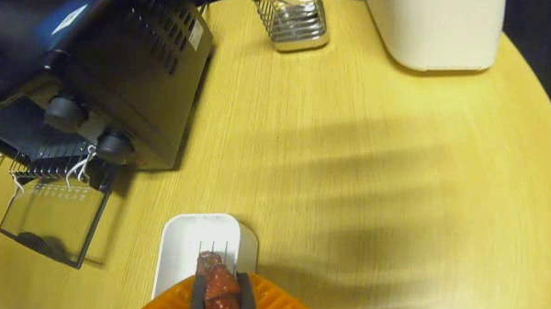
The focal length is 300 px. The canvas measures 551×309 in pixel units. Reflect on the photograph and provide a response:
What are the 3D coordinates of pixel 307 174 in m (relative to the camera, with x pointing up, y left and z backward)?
(-0.021, -0.030, -0.275)

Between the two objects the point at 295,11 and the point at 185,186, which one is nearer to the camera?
the point at 185,186

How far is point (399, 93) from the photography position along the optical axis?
0.951ft

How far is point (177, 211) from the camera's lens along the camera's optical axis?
0.959 ft

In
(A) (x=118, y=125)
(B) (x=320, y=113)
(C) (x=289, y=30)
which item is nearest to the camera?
(A) (x=118, y=125)

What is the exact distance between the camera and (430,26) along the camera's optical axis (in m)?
0.224

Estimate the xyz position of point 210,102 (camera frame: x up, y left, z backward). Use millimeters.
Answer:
(76, 79, -365)

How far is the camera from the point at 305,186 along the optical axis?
0.886 ft

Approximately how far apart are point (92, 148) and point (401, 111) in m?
0.329

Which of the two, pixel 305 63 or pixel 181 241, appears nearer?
pixel 181 241

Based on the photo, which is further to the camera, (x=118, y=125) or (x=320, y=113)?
(x=320, y=113)

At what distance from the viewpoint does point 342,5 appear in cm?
39.7

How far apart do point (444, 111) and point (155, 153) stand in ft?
0.956

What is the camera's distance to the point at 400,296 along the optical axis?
194mm

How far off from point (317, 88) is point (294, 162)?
0.104m

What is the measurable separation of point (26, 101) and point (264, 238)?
274 mm

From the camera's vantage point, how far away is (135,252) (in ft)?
0.911

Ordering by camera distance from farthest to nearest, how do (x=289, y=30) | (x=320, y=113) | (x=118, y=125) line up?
(x=289, y=30), (x=320, y=113), (x=118, y=125)

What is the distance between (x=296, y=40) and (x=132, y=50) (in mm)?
196

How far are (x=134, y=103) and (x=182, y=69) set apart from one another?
0.328ft

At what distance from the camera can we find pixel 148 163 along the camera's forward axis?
0.295 m

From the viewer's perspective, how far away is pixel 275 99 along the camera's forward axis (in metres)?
0.334

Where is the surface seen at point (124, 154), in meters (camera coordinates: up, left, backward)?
(0.000, 0.141, -0.258)
